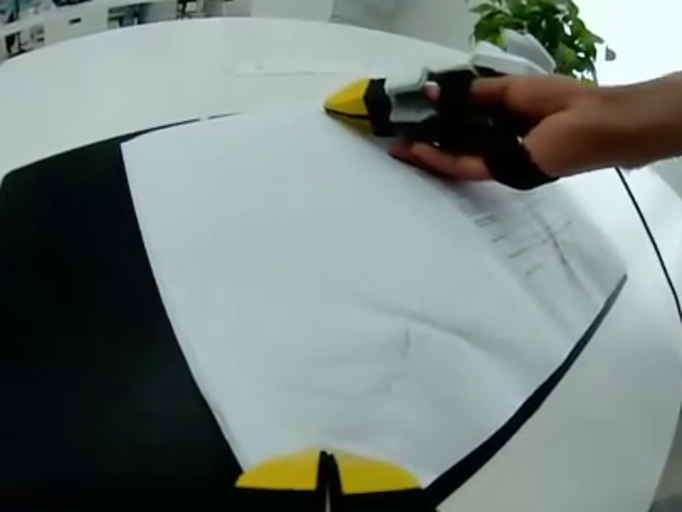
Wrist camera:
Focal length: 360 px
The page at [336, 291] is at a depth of 17.1 cm.
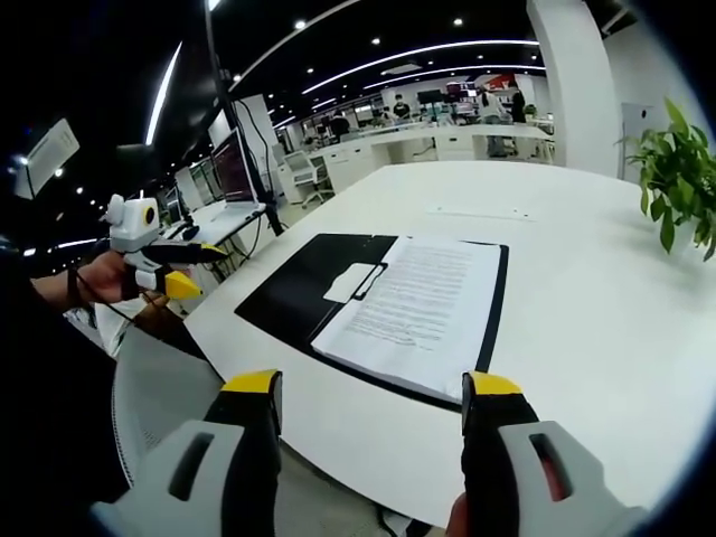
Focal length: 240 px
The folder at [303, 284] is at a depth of 47.2 cm.
